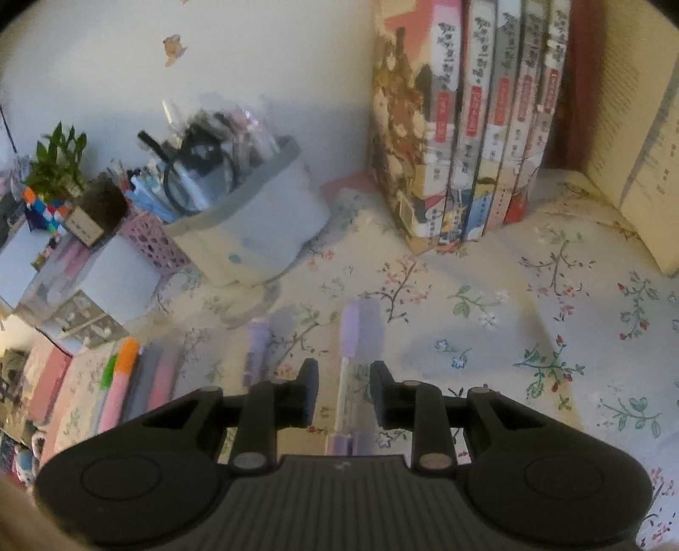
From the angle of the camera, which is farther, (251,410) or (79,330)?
(79,330)

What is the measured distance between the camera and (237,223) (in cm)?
23.2

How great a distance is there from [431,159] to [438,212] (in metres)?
0.04

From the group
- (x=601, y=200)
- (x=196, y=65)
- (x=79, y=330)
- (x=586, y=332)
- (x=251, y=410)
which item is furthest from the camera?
(x=79, y=330)

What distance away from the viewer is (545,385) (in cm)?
13.5

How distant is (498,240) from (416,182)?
0.241ft

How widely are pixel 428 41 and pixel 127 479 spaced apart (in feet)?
0.68

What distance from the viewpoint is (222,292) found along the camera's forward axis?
30.6 centimetres

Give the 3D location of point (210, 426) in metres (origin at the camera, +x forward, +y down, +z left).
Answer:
(0.070, 0.033, 0.033)

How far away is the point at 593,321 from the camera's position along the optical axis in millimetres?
140

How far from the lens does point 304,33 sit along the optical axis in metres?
0.23

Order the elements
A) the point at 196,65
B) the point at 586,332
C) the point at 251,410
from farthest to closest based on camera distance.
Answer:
the point at 196,65
the point at 586,332
the point at 251,410

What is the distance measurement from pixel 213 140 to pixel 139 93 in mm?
183

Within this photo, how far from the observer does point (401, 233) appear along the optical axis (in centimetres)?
24.3

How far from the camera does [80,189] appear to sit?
0.29 meters

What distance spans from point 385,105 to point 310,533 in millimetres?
280

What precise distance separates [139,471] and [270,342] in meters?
0.19

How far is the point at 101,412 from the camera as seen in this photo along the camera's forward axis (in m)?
0.19

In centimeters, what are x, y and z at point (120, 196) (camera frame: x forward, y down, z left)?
(33.7, -13.3, 30.1)

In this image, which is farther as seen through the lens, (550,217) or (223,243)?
(223,243)

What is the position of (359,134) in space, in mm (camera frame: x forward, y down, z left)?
(319, -177, -19)

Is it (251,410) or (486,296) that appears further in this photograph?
(486,296)

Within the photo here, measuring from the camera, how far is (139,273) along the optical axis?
1.183ft
